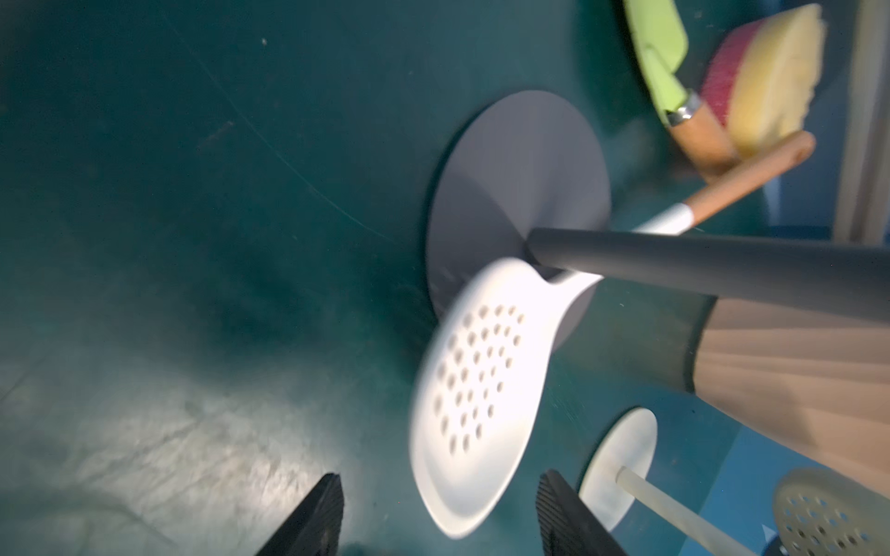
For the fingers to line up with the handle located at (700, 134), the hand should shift 17 centimetres to the right.
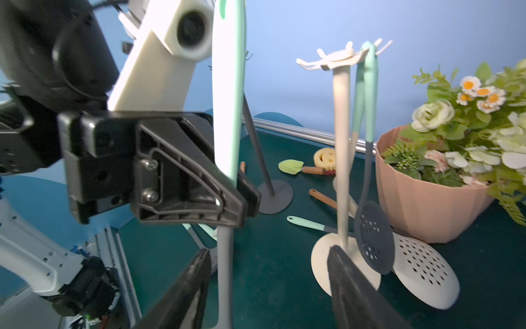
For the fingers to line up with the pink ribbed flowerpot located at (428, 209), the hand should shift 30 centimetres to the right.
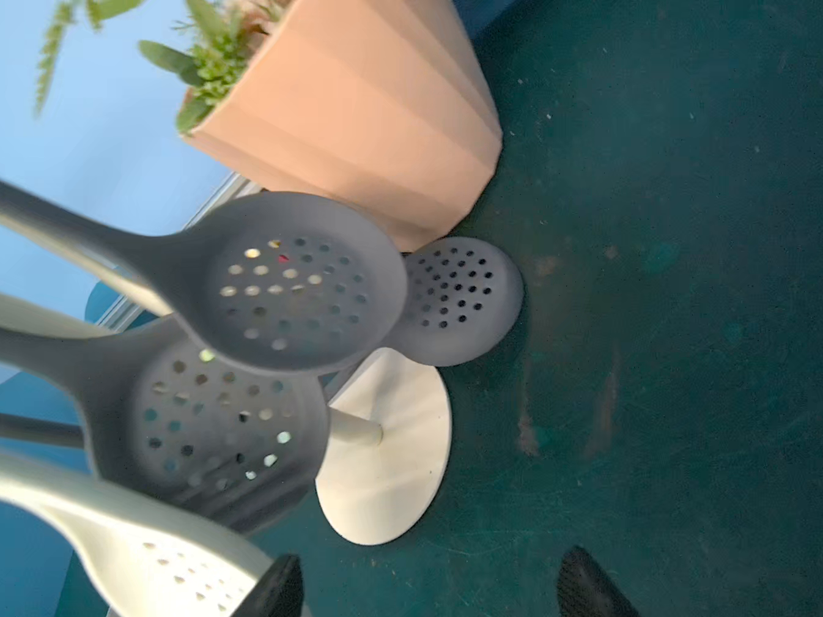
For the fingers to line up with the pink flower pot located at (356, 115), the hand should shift 4 centimetres to the left.
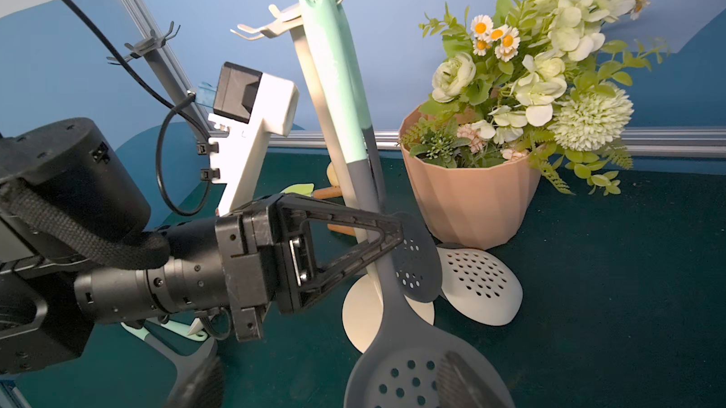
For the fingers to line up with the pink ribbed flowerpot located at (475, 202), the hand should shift 20 centimetres to the right.
